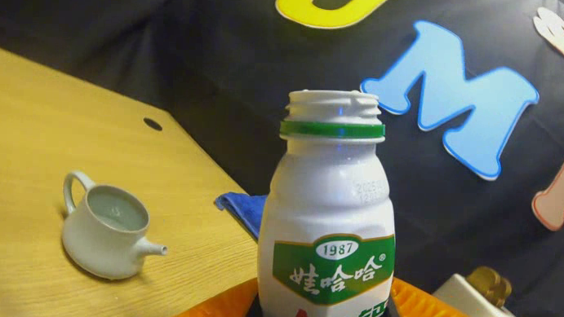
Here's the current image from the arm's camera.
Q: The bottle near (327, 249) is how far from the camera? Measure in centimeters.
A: Approx. 7.8 centimetres
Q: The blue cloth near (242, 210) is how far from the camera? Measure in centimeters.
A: Approx. 44.4 centimetres
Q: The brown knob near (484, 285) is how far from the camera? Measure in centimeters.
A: Approx. 27.7 centimetres
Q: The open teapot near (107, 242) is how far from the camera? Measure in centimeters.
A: Approx. 14.6 centimetres
